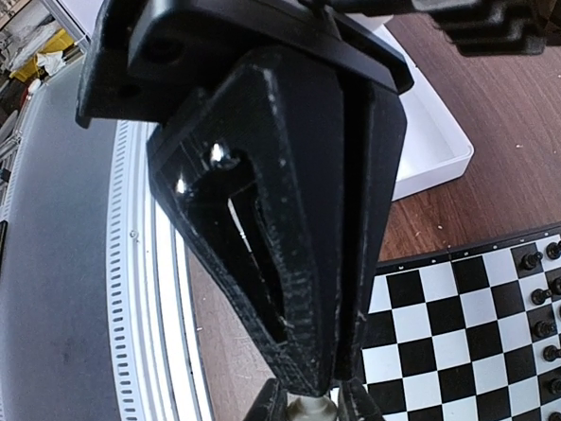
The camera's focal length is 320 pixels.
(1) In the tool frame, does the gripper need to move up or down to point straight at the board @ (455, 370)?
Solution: down
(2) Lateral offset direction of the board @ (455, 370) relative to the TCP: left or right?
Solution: right
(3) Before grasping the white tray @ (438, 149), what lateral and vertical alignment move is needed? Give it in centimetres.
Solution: 14.4 to the right, 2.6 up
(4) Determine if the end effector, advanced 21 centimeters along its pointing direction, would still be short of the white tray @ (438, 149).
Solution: Yes.
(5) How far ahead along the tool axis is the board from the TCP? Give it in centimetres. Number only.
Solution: 10.5
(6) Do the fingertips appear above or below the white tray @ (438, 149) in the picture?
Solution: Below.
